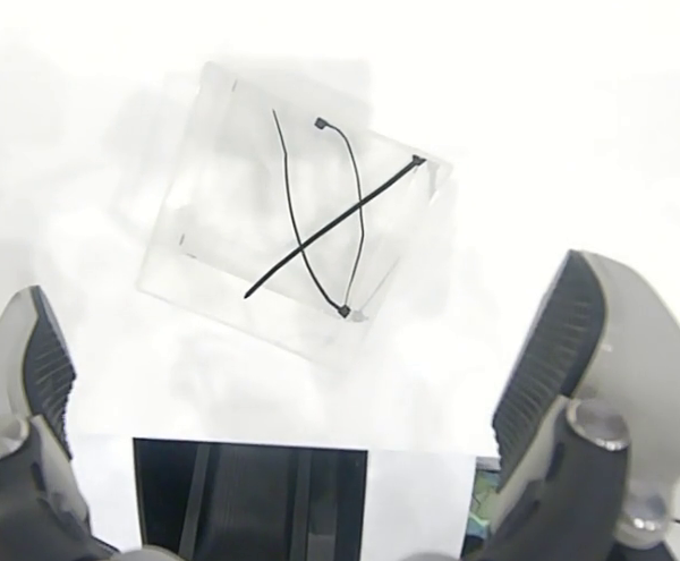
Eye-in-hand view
### Please report how much more distance separates the camera from the spot at column 265, row 277 than from the spot at column 618, row 427.
0.152 m

### Camera-to-spot at column 200, row 27 range?
0.197 m

### From where this photo was taken, how far away is the spot at column 413, row 516?
0.714 m

### How far away from the viewer does the spot at column 305, row 200 sit?
0.227 m

### Give me the range from the camera to the spot at column 417, row 66.
0.204 m

### Tell me the distance from the viewpoint to the spot at column 202, row 382.
0.264 m

### Between the spot at column 265, row 277 and the spot at column 200, row 27, how far is it?
0.111 m

